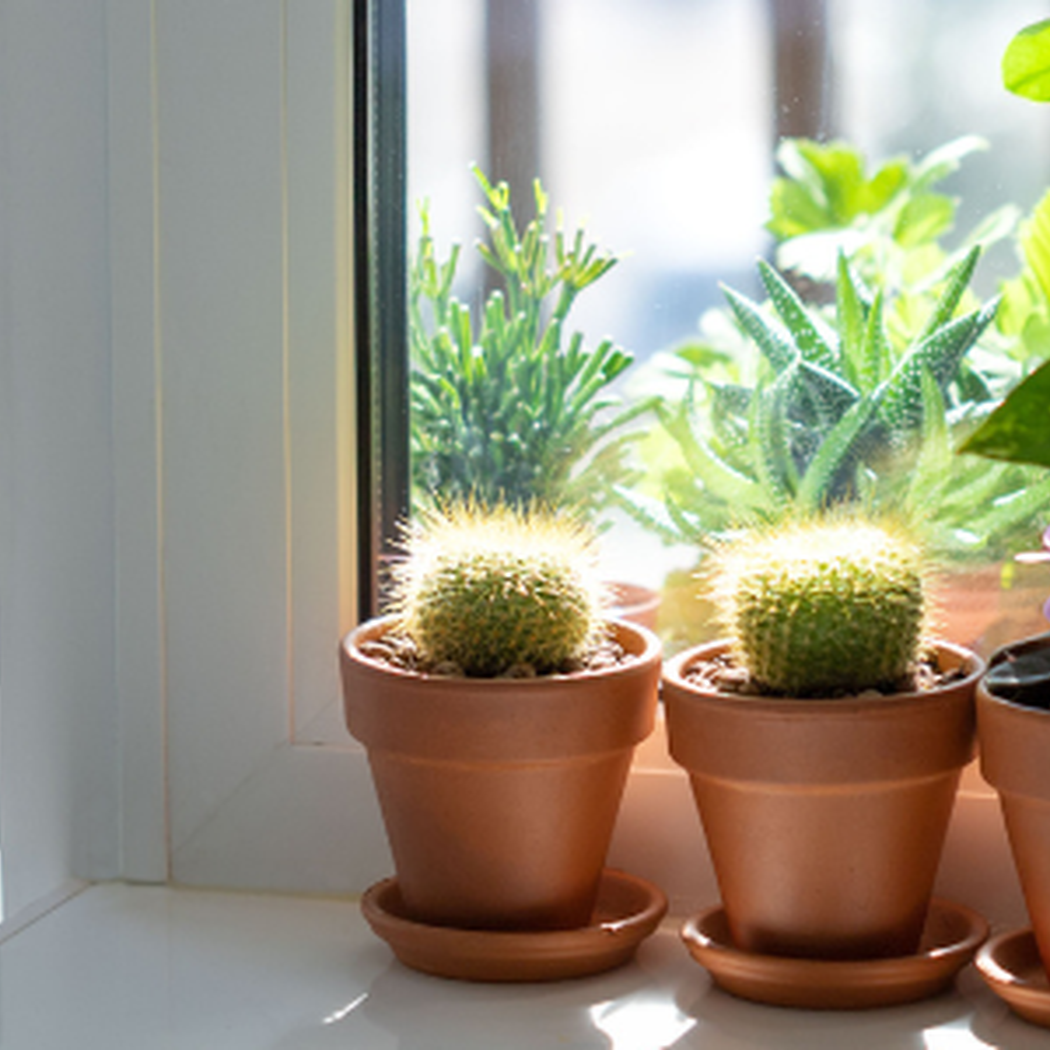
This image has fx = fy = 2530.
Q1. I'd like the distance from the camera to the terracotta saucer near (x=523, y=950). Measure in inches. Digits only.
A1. 31.8

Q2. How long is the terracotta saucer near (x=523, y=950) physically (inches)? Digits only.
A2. 3.6

